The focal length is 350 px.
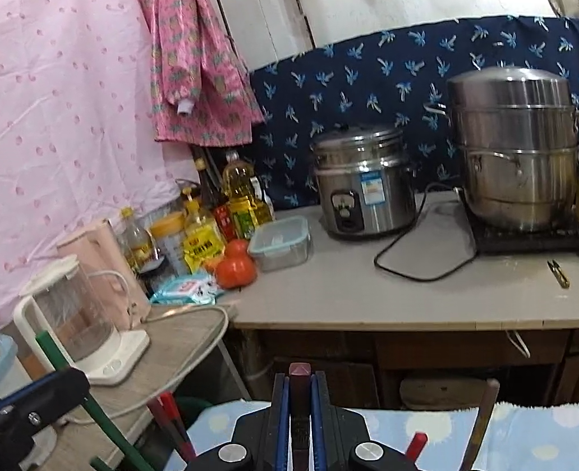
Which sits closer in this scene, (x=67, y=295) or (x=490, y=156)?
(x=67, y=295)

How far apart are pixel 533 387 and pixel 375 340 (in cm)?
49.0

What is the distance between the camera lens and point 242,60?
99.7cm

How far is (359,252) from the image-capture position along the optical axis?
804mm

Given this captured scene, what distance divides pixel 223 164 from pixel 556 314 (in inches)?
43.30

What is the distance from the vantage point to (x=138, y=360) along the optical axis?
1.891 feet

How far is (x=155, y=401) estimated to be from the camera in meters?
0.20

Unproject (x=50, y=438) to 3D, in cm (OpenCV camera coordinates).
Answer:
(-39.9, 30.4, 39.5)

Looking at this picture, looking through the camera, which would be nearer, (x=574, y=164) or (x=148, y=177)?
(x=574, y=164)

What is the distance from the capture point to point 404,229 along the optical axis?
85.2cm

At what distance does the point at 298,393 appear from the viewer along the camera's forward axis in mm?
107

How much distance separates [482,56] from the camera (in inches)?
30.15

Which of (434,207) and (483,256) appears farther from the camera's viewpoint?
(434,207)

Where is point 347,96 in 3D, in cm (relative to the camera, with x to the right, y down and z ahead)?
(16.6, -42.2, 97.5)

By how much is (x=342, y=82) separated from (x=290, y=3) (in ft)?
1.25

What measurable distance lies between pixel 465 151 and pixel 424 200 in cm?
38.7

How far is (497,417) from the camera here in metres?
0.34
